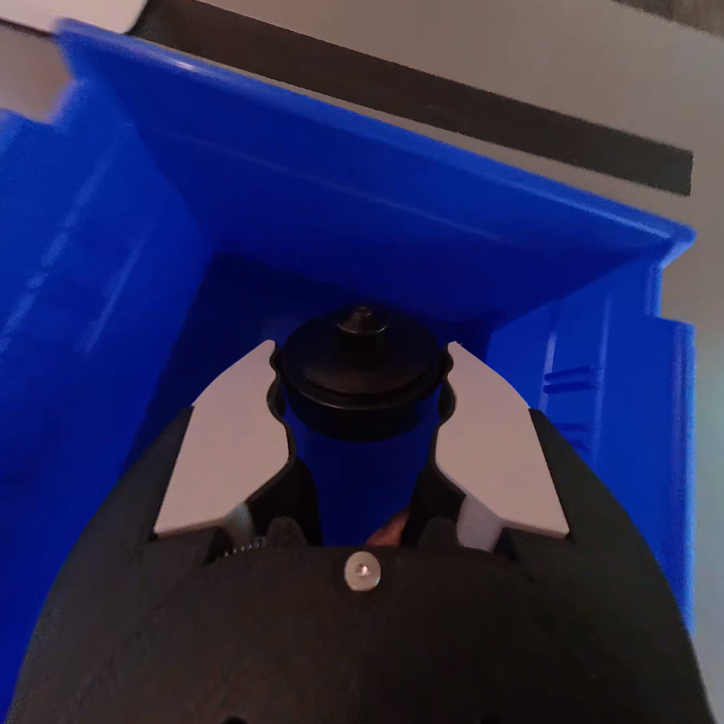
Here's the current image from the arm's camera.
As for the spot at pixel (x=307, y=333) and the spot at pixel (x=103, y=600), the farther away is the spot at pixel (x=307, y=333).
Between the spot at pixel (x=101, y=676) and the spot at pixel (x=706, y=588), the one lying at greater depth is the spot at pixel (x=706, y=588).
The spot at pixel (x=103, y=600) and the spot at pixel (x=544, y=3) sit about 18.0 inches from each other.
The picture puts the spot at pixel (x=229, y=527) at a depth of 2.4 inches.
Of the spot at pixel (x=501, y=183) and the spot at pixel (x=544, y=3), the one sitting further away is the spot at pixel (x=544, y=3).
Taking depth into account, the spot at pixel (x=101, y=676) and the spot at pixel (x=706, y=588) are 11.6 inches apart.
